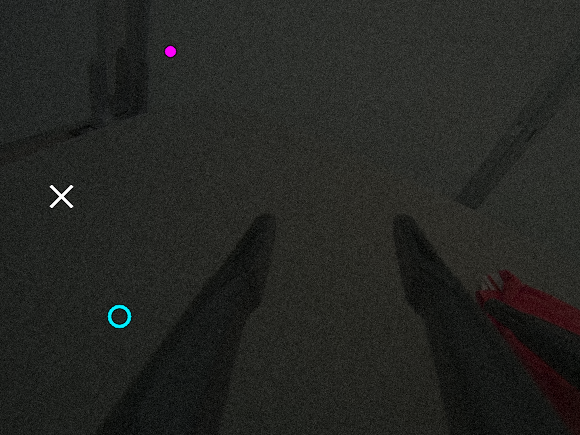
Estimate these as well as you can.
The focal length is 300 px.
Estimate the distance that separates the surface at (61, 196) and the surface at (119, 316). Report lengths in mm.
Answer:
Around 117 mm.
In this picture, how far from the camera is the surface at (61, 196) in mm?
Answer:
Somewhere near 241 mm.
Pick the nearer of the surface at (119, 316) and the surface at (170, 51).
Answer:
The surface at (119, 316) is closest.
